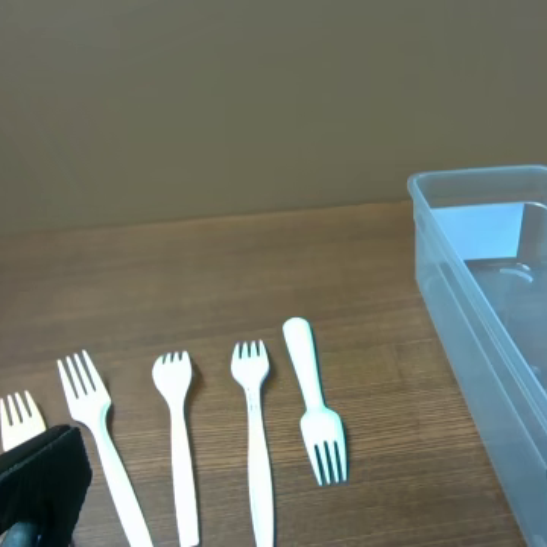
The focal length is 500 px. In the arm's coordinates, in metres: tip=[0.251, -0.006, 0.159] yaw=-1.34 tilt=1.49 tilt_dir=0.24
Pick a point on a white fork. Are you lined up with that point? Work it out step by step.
White fork: pixel (87, 395)
Going straight down, the gripper lands: below the picture
Error right in the picture ≈ -0.181 m
Error up in the picture ≈ 0.197 m
Picture right, in the arm's axes = (cos(yaw), sin(yaw)) = (cos(-1.34), sin(-1.34)) = (0.229, -0.973)
Picture up, in the arm's axes = (-sin(yaw), cos(yaw)) = (0.973, 0.229)
Move = error right * picture right + error up * picture up = -0.181 * (0.229, -0.973) + 0.197 * (0.973, 0.229) = (0.150, 0.221) m
Goal = tip + move = (0.251, -0.006) + (0.150, 0.221) = (0.401, 0.215) m
Length of the move = sqrt(0.150^2 + 0.221^2) = 0.267 m
Lined up (within 0.02 m)? 0.267 >= 0.02, so no
